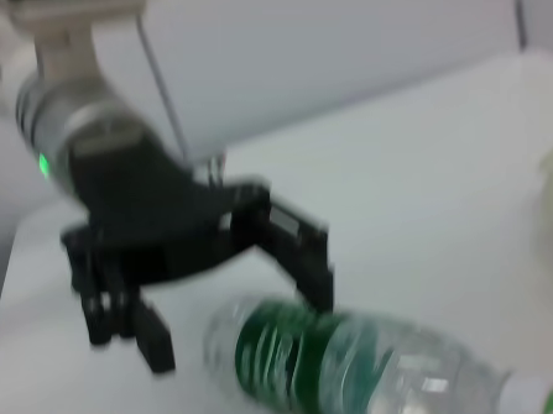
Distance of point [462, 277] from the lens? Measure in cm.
47.4
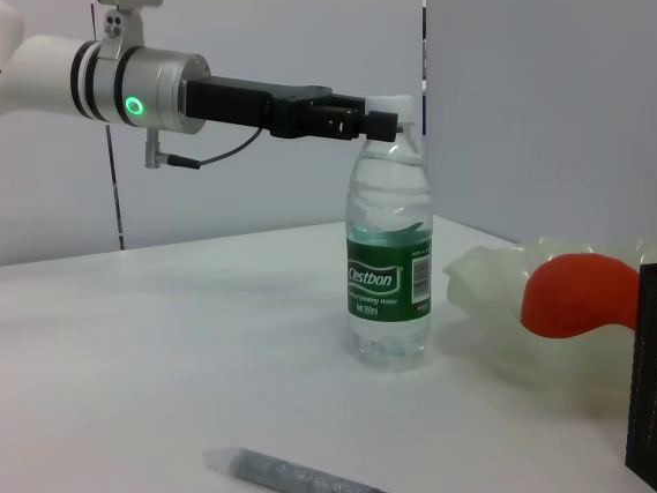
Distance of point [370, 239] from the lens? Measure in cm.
45.8
